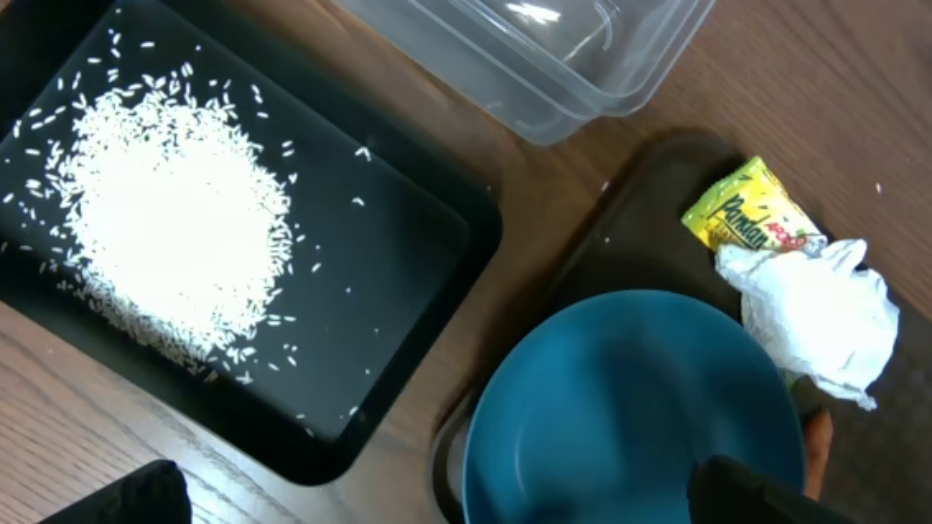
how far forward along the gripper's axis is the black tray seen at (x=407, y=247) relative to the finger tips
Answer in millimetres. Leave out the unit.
235
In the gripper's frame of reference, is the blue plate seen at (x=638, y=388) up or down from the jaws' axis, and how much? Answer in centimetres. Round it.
down 13
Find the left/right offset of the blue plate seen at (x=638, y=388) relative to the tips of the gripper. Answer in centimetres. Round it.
right 13
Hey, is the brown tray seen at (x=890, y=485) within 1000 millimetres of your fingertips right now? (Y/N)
Y
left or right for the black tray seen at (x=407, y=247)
left
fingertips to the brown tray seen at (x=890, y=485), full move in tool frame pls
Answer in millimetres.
right 317, down 207 and forward 204
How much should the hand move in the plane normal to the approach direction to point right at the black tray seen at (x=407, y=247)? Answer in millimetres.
left 17 and down 44
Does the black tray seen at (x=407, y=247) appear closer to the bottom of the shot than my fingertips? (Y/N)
N
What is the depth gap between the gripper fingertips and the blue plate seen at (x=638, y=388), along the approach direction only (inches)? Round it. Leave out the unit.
8
